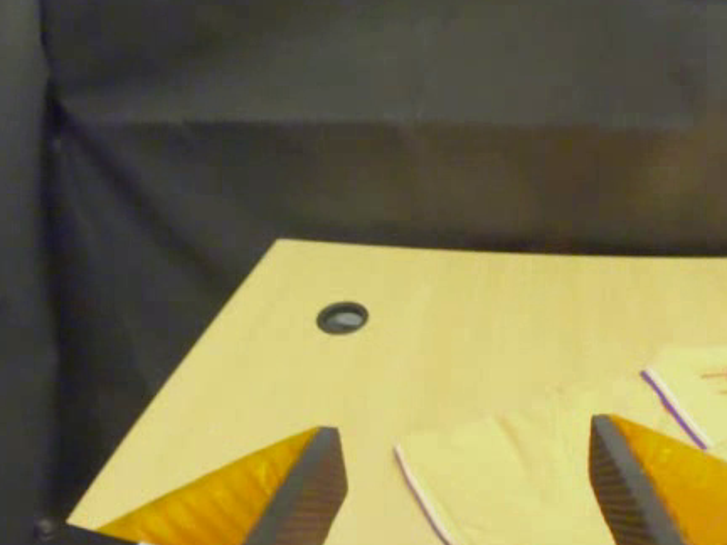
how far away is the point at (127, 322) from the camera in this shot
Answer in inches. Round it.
38 in

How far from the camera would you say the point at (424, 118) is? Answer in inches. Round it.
23 in

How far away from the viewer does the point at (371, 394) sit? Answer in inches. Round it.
19 in

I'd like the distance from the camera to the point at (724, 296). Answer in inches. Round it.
20 in

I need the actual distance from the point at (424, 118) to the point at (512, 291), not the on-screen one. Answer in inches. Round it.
10 in

